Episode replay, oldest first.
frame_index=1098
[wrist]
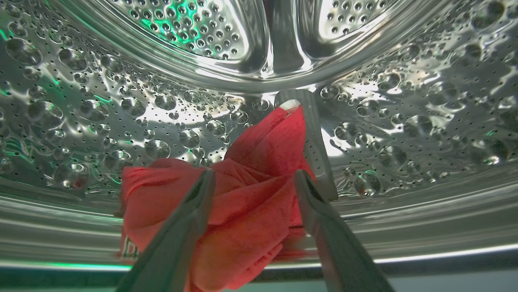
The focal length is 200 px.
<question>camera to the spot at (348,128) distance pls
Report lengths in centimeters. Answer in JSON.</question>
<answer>{"value_cm": 27.4}</answer>
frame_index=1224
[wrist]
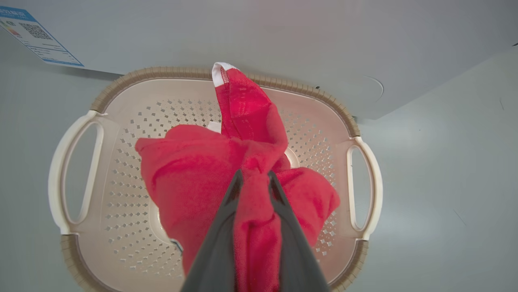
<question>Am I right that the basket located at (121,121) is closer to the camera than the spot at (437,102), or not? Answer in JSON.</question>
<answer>{"value": true}</answer>
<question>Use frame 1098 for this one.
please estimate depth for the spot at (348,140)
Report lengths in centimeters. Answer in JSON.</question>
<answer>{"value_cm": 26.7}</answer>
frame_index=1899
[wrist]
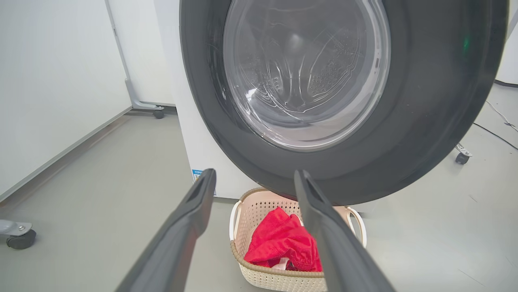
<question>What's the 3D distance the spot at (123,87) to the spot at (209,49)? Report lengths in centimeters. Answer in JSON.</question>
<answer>{"value_cm": 93.0}</answer>
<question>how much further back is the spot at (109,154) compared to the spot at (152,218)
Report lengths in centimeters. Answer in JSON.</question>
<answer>{"value_cm": 26.5}</answer>
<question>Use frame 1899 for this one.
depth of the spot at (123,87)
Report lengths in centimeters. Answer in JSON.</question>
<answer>{"value_cm": 107.1}</answer>
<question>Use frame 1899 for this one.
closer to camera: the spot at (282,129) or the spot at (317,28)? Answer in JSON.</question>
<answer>{"value": "spot at (317,28)"}</answer>
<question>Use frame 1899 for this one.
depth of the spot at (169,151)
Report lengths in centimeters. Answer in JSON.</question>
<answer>{"value_cm": 87.9}</answer>
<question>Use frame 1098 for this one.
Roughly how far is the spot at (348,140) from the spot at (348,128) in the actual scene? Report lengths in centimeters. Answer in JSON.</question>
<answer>{"value_cm": 1.8}</answer>
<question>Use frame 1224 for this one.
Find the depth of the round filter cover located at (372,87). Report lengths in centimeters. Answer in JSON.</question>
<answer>{"value_cm": 30.1}</answer>
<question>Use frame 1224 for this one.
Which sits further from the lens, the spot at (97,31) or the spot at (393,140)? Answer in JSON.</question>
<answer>{"value": "spot at (393,140)"}</answer>
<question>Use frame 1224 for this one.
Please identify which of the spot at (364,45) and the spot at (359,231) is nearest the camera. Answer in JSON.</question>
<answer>{"value": "spot at (359,231)"}</answer>
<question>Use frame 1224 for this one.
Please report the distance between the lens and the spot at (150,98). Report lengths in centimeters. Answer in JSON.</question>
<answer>{"value_cm": 22.5}</answer>
